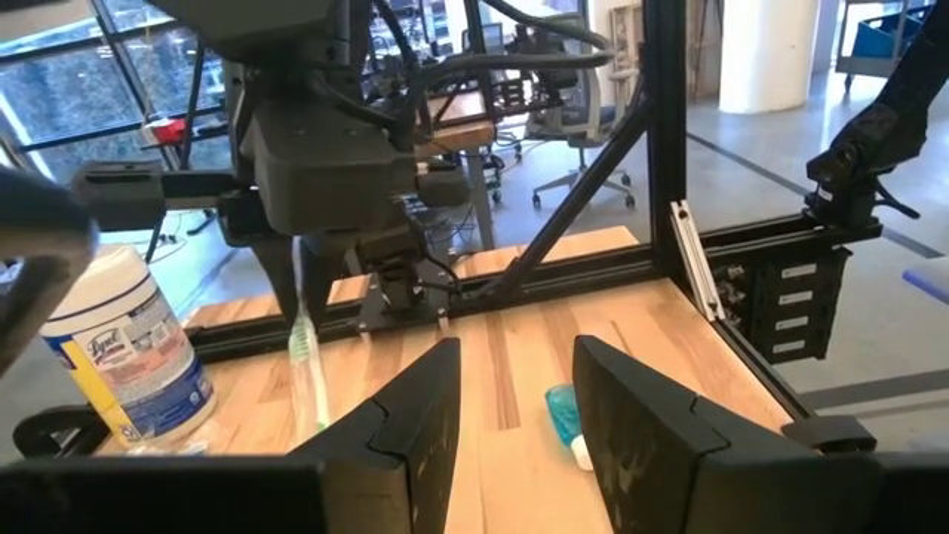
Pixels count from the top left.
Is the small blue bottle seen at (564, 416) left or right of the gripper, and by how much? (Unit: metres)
right 0.068
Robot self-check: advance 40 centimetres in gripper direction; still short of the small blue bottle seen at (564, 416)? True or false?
False.
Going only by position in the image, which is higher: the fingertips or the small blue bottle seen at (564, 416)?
The fingertips.
